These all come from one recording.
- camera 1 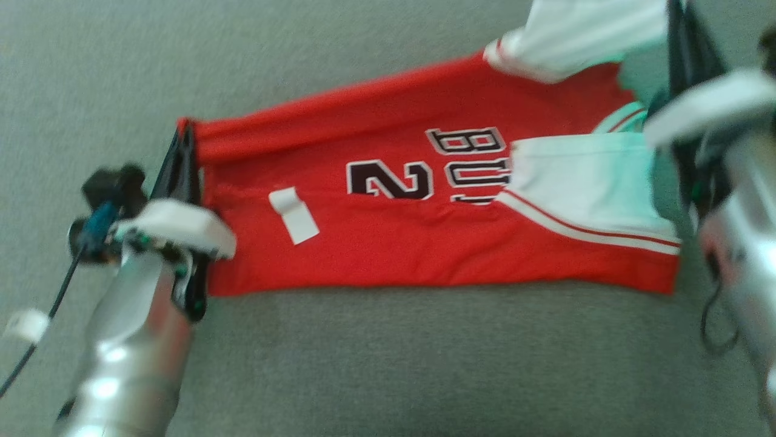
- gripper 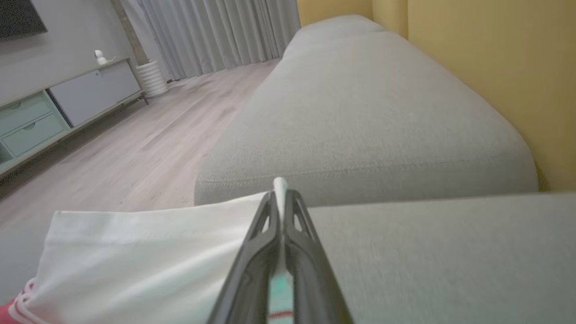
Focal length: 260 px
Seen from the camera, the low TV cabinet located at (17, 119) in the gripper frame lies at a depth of 162 cm.
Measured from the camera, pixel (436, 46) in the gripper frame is 84 cm away.
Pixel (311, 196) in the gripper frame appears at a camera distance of 42 cm.
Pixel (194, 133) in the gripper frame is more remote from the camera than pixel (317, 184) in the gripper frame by 128 cm.
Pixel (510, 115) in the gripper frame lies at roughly 47 cm from the camera.
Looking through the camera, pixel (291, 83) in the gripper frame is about 75 cm away.
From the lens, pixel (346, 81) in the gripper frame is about 64 cm away.
